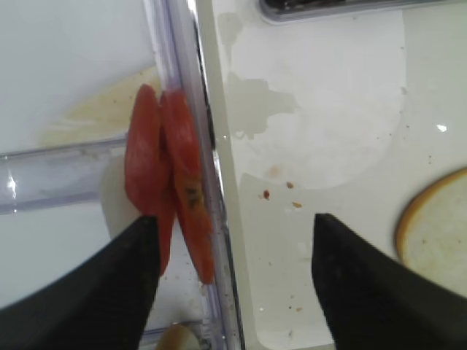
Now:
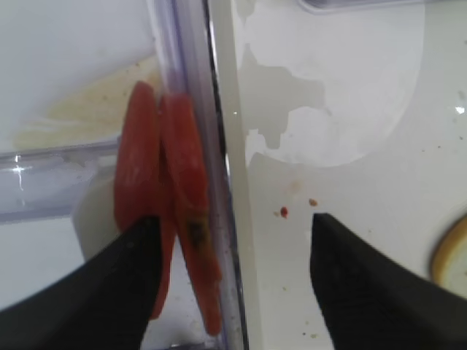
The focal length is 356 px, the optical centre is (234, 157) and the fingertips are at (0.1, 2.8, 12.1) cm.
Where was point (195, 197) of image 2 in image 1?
[191, 166]
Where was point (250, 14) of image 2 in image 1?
[233, 42]
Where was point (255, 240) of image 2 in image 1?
[243, 220]
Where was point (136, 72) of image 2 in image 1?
[140, 79]
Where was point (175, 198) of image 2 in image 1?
[174, 172]
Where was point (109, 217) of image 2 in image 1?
[122, 193]
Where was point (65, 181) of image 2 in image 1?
[81, 171]
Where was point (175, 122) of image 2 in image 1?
[173, 110]
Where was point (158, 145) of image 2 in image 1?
[159, 133]
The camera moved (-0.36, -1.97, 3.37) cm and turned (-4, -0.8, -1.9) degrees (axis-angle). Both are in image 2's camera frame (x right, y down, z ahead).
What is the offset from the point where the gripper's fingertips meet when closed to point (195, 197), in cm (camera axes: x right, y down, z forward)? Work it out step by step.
Match in image 1: (191, 166)
Lens distortion: small
Corrected for the turn = (191, 166) rotated by (4, 0.8, 1.9) degrees = (196, 140)
Parallax in y = 140 - 197 = -57 px
Pixels from centre = 140 - 157 = -17 px
Depth = (focal length × move down - pixels from centre × move ahead) / parallax = (356 × (-1.97) - (-17) × 3.37) / (-57) = (-701.32 - (-57.29)) / (-57) = -644.03 / (-57) = 11.3 cm
Right of the camera = (x - centre x) × depth / focal length = (195 - 234) × 11.3 / 356 = -1.2 cm
Down from the camera = (y - centre y) × depth / focal length = (197 - 157) × 11.3 / 356 = 1.3 cm
From the fingertips = (right, down, depth) - fingertips = (-1.2, 1.3, 11.3) - (0.1, 2.8, 12.1) = (-1.3, -1.5, -0.8) cm
Between the fingers? maybe
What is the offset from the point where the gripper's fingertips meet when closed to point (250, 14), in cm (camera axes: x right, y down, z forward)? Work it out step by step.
Match in image 1: (233, 42)
Lens distortion: small
Corrected for the turn = (233, 42) rotated by (4, 0.8, 1.9) degrees = (242, 14)
Parallax in x = 242 - 250 = -8 px, too small to triangulate
Depth ≈ 14.5 cm
Right of the camera = (x - centre x) × depth / focal length = (250 - 234) × 14.5 / 356 = 0.7 cm
Down from the camera = (y - centre y) × depth / focal length = (14 - 157) × 14.5 / 356 = -5.8 cm
From the fingertips = (right, down, depth) - fingertips = (0.7, -5.8, 14.5) - (0.1, 2.8, 12.1) = (0.6, -8.6, 2.4) cm
Between the fingers? no
